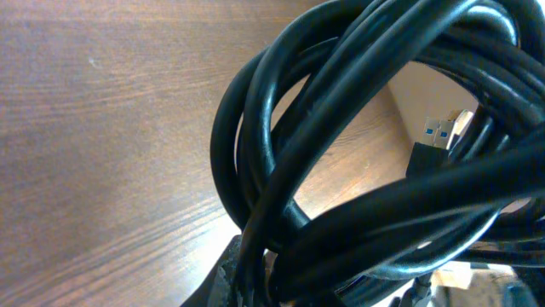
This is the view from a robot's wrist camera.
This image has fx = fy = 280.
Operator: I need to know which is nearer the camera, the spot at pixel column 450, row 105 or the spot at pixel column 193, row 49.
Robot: Of the spot at pixel column 450, row 105 and the spot at pixel column 193, row 49, the shallower in depth is the spot at pixel column 193, row 49.
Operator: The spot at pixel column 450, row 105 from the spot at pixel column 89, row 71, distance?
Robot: The straight-line distance between the spot at pixel column 450, row 105 and the spot at pixel column 89, row 71 is 77.3cm.
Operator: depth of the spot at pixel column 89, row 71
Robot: The spot at pixel column 89, row 71 lies at roughly 30.0cm from the camera.
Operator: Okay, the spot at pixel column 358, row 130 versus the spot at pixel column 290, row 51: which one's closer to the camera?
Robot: From the camera's viewpoint, the closer of the spot at pixel column 358, row 130 and the spot at pixel column 290, row 51 is the spot at pixel column 290, row 51.
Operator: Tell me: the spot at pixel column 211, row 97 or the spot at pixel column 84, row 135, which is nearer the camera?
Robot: Between the spot at pixel column 84, row 135 and the spot at pixel column 211, row 97, the nearer to the camera turns out to be the spot at pixel column 84, row 135.
